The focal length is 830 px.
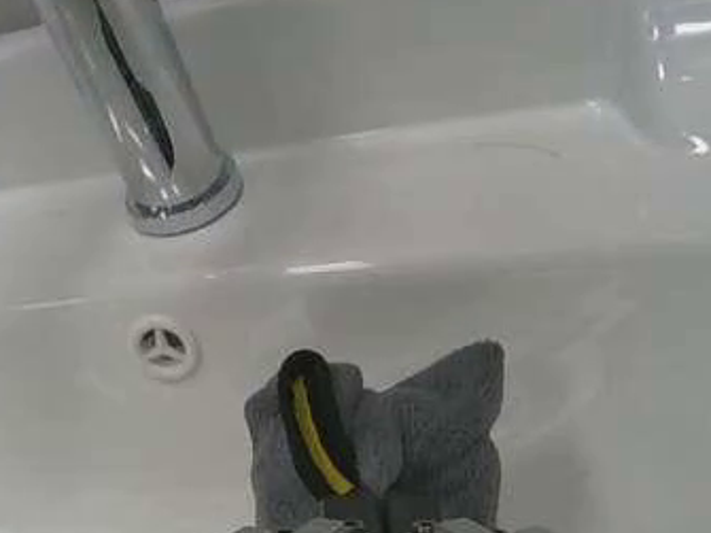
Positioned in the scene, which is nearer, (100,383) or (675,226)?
(675,226)

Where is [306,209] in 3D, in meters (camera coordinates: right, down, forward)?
(-0.020, -0.023, 0.338)

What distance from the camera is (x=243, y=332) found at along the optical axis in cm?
31.0

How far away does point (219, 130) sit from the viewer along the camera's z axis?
0.369m

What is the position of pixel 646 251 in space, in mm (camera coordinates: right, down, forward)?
(96, -5, 277)

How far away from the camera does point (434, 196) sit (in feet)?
1.073

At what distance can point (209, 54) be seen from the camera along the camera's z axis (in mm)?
358

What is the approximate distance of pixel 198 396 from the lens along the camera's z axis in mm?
323

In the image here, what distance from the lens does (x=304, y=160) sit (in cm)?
36.6

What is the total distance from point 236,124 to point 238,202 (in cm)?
3.8

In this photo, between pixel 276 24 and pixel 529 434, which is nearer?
pixel 529 434

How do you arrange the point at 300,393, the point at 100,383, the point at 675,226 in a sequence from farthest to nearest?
the point at 100,383, the point at 675,226, the point at 300,393

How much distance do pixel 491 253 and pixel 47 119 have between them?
0.216 m

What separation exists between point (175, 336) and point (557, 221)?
0.148 meters

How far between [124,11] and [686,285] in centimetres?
21.3

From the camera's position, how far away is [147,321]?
317 mm

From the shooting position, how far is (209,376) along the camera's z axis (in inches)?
12.56

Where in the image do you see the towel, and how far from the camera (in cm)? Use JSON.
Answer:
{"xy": [389, 427], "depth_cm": 21.4}
